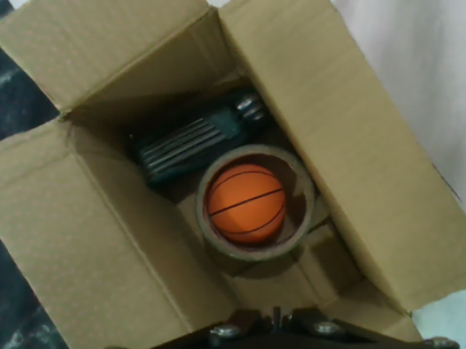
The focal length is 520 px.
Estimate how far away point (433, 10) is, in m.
0.44
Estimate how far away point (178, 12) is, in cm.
29.3
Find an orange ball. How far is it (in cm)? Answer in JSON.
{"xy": [245, 204], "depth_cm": 36.9}
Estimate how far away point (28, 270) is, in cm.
26.5
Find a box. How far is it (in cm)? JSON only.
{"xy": [120, 41], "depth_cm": 29.1}
